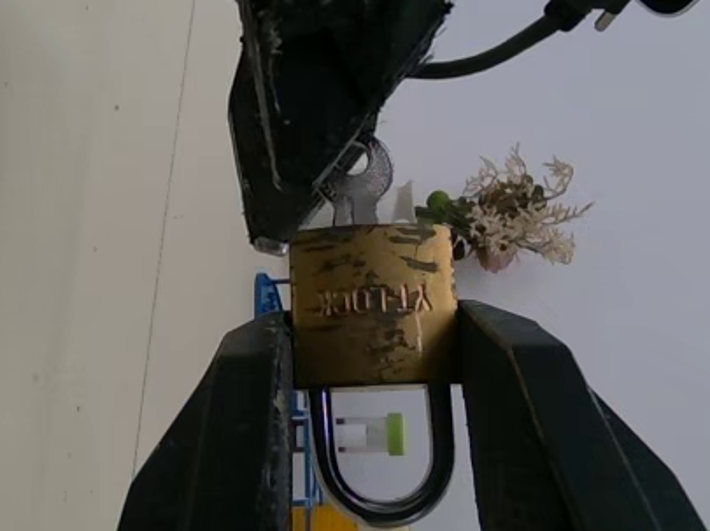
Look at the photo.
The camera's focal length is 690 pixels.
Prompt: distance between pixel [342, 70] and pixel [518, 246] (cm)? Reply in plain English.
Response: The vector from pixel [342, 70] to pixel [518, 246] has a length of 51.4 centimetres.

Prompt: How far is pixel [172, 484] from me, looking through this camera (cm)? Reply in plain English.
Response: Pixel [172, 484] is at a depth of 6.5 centimetres.

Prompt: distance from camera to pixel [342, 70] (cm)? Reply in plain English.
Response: Measured from the camera, pixel [342, 70] is 8.9 centimetres away.

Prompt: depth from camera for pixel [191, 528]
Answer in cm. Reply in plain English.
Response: From where the picture was taken, pixel [191, 528] is about 6.1 centimetres away.

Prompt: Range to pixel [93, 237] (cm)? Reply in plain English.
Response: The depth at pixel [93, 237] is 30.5 centimetres.

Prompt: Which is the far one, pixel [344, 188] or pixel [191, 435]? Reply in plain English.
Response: In this photo, of pixel [344, 188] and pixel [191, 435], the more distant one is pixel [344, 188].

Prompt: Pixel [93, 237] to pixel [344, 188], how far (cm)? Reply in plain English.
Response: Pixel [93, 237] and pixel [344, 188] are 22.7 centimetres apart.

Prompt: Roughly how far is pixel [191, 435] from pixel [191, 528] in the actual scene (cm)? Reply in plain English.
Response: The distance separating pixel [191, 435] and pixel [191, 528] is roughly 1.1 centimetres.

